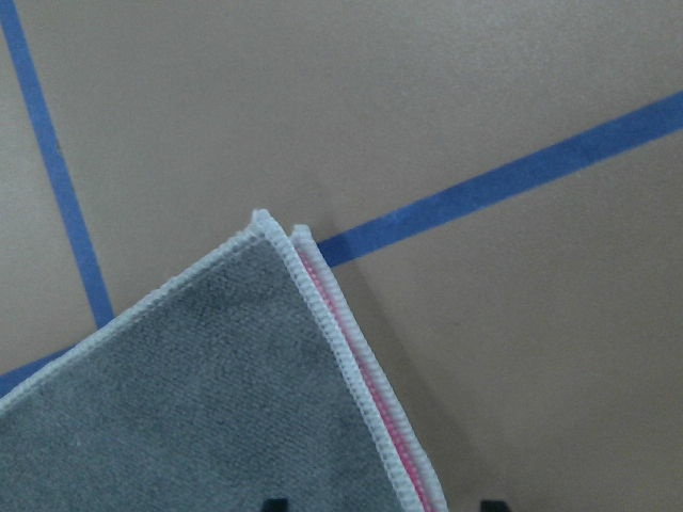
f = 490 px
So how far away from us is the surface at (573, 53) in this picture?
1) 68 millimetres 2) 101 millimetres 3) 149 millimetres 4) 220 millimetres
3)
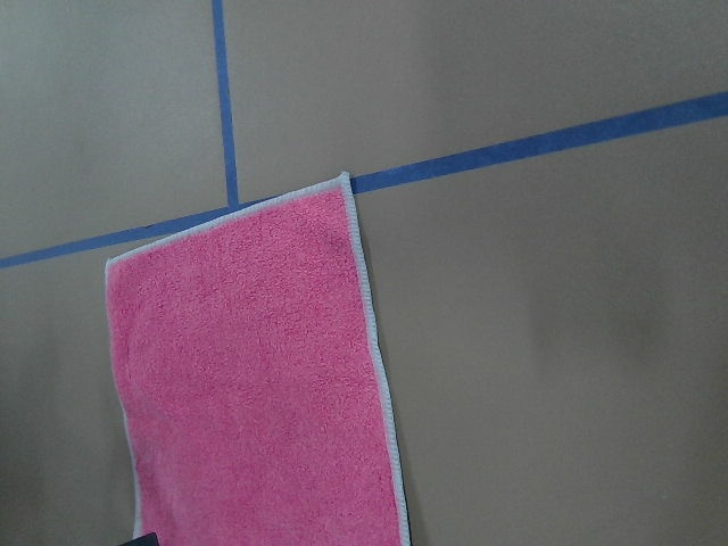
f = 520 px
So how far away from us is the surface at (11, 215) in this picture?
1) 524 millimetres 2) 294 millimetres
1)
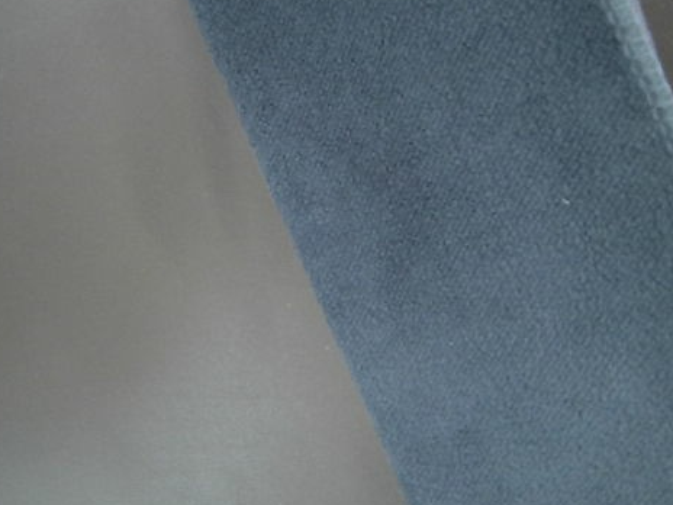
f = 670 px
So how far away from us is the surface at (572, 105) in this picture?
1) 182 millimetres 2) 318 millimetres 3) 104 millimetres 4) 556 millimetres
1)
